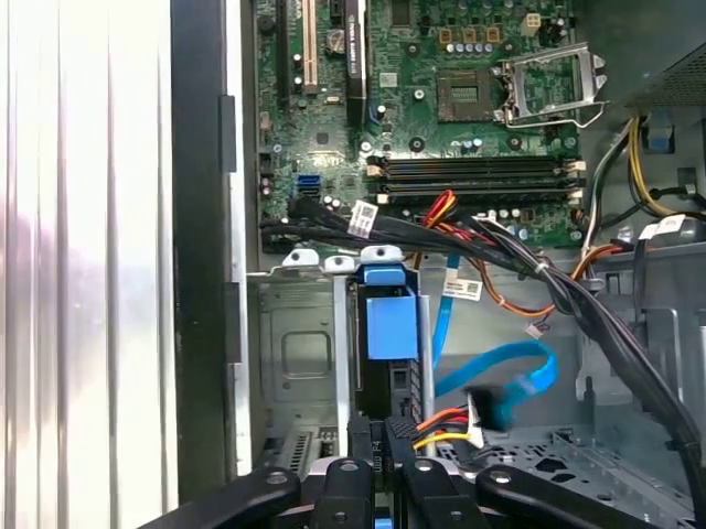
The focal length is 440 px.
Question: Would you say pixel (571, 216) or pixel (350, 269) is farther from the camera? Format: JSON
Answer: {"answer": "pixel (571, 216)"}

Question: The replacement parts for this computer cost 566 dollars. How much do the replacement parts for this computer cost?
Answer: The replacement parts cost 566 dollars.

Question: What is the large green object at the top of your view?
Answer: A computer circuit board

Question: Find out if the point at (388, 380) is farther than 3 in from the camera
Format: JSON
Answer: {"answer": true}

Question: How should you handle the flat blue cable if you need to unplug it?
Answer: Grip it by its connector and pull gently and straight, without yanking or sharply bending the cable.

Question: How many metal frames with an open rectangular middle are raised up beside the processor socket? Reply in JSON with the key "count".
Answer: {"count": 1}

